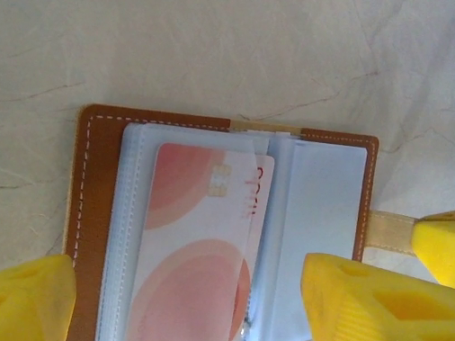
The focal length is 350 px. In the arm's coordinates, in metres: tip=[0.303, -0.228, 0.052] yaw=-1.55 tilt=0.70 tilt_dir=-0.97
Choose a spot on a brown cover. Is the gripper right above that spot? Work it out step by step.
Brown cover: at (102, 124)
Spot straight below the gripper: (146, 247)
Offset right in the picture ≈ -0.010 m
Offset up in the picture ≈ 0.038 m
Picture right, in the arm's axes = (cos(yaw), sin(yaw)) = (cos(-1.55), sin(-1.55)) = (0.021, -1.000)
Picture up, in the arm's axes = (-sin(yaw), cos(yaw)) = (1.000, 0.021)
Move = offset right · picture right + offset up · picture up = -0.010 · (0.021, -1.000) + 0.038 · (1.000, 0.021) = (0.038, 0.011) m
Target = tip + move = (0.303, -0.228) + (0.038, 0.011) = (0.341, -0.217) m
Length of the move = √(0.038² + 0.011²) = 0.040 m
Lined up (within 0.02 m)? 0.040 ≥ 0.02, so no
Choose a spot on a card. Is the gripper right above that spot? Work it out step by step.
Card: at (209, 192)
Spot straight below the gripper: (146, 247)
Offset right in the picture ≈ 0.024 m
Offset up in the picture ≈ 0.014 m
Picture right, in the arm's axes = (cos(yaw), sin(yaw)) = (cos(-1.55), sin(-1.55)) = (0.021, -1.000)
Picture up, in the arm's axes = (-sin(yaw), cos(yaw)) = (1.000, 0.021)
Move = offset right · picture right + offset up · picture up = 0.024 · (0.021, -1.000) + 0.014 · (1.000, 0.021) = (0.015, -0.024) m
Target = tip + move = (0.303, -0.228) + (0.015, -0.024) = (0.318, -0.252) m
Length of the move = √(0.015² + (-0.024)²) = 0.028 m
Lined up (within 0.02 m)? 0.028 ≥ 0.02, so no
